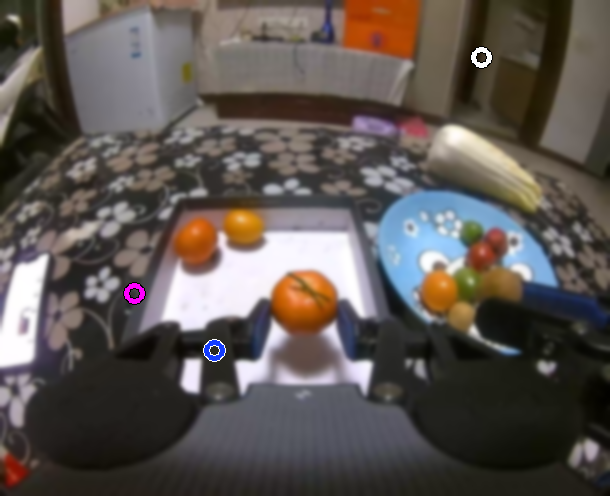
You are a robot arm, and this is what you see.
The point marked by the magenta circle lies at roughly 9 inches from the camera.
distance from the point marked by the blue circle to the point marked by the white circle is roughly 145 inches
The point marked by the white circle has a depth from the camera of 90 inches.
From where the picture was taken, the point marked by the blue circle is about 3 inches away.
